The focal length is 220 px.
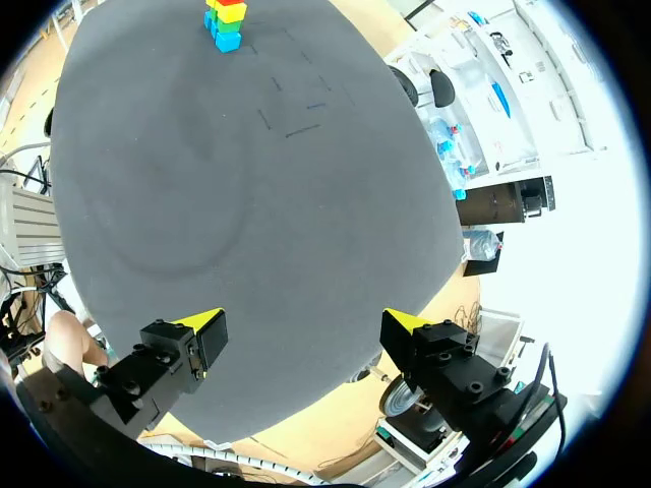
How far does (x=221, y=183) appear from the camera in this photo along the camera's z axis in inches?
9.28

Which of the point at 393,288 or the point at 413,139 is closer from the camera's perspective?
the point at 393,288

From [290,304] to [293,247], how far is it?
0.242 feet

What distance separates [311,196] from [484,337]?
2899 mm

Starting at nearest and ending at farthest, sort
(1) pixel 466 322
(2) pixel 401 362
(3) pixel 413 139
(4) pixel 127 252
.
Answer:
1. (2) pixel 401 362
2. (4) pixel 127 252
3. (3) pixel 413 139
4. (1) pixel 466 322

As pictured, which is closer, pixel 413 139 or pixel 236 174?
pixel 236 174

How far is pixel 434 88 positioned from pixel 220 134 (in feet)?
4.007

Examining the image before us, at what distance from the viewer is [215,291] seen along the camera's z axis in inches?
9.15

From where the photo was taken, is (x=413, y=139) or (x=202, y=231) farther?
(x=413, y=139)

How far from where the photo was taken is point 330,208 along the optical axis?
0.949 feet

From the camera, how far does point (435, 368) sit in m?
0.055

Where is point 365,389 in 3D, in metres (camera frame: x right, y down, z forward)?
(0.354, 1.024, 1.148)

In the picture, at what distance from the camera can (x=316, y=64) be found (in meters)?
0.285

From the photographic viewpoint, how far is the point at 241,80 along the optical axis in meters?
0.240

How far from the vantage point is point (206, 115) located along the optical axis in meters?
0.224

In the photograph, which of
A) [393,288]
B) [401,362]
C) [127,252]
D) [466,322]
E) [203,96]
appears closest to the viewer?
[401,362]

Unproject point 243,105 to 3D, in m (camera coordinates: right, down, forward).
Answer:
(-0.094, -0.181, 0.243)

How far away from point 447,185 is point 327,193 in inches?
11.97

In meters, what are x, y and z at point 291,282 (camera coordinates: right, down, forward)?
(-0.027, 0.057, 0.268)

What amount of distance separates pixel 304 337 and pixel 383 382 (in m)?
1.386

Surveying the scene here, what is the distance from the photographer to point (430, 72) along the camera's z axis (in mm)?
846

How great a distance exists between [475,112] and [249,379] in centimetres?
161.2

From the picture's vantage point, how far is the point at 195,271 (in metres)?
0.224
